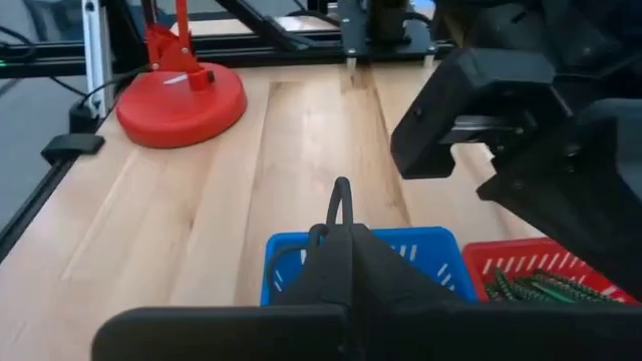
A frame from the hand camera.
**Question:** I want to know how far point (395, 16) is from the camera.
**Answer:** 0.425 meters

**Question:** From the camera, how far is point (27, 96)?
**Answer:** 0.435 meters

**Question:** which one is more distant point (185, 21) or point (557, 201)
**Answer:** point (185, 21)

**Question:** What's the difference between how far point (69, 75) is and how far point (99, 168) is from the camera?
**Answer:** 0.131 meters

**Question:** Based on this photo, what's the distance between point (530, 289) and point (27, 96)?
**Answer:** 0.599 meters

**Question:** How far are point (395, 16) and point (185, 21) from each other?
**Answer:** 0.263 meters

